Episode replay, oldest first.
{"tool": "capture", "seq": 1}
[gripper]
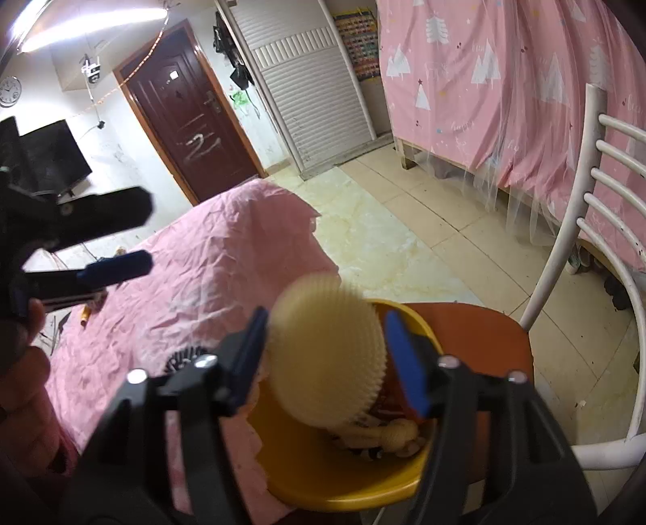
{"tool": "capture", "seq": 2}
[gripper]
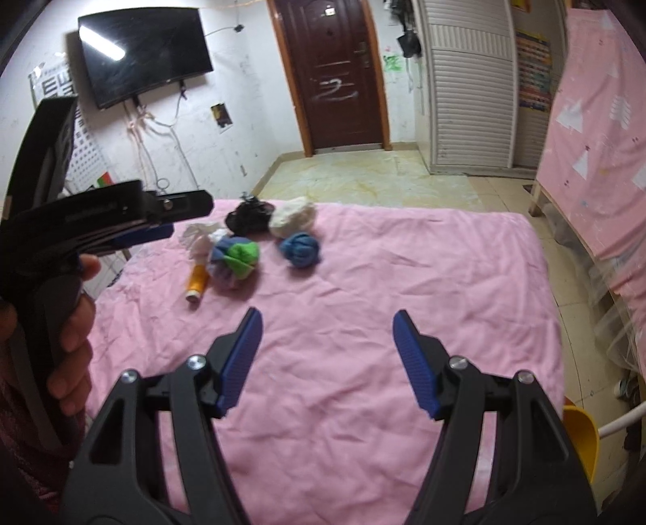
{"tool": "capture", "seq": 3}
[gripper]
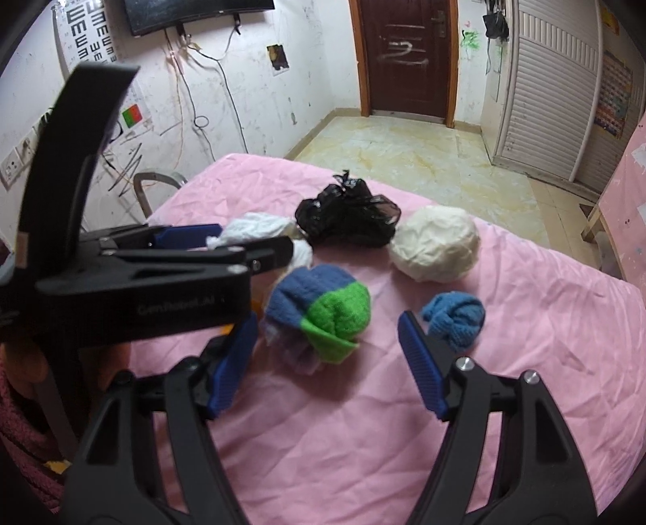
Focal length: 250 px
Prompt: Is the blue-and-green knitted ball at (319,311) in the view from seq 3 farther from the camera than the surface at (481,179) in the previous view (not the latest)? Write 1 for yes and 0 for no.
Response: 0

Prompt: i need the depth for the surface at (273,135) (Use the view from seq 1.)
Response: ~2.318 meters.

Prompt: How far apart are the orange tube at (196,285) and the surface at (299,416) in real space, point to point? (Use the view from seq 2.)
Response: ~0.177 meters.

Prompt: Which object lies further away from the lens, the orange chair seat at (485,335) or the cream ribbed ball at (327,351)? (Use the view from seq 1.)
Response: The orange chair seat.

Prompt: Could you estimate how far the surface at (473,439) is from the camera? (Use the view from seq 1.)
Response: ~0.043 meters.

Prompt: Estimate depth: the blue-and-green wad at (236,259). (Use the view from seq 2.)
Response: ~0.234 meters.

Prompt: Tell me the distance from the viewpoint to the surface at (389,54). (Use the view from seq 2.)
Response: ~1.633 meters.

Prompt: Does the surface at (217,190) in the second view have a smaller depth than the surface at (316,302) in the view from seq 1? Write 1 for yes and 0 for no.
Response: 0

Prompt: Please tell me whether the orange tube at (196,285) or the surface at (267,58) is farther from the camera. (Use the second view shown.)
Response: The surface at (267,58).

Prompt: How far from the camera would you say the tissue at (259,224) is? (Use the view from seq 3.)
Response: ~0.147 meters.

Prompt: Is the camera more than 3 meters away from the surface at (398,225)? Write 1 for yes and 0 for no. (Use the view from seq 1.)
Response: 0

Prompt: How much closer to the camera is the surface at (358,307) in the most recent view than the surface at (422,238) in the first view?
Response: 1.063 meters.

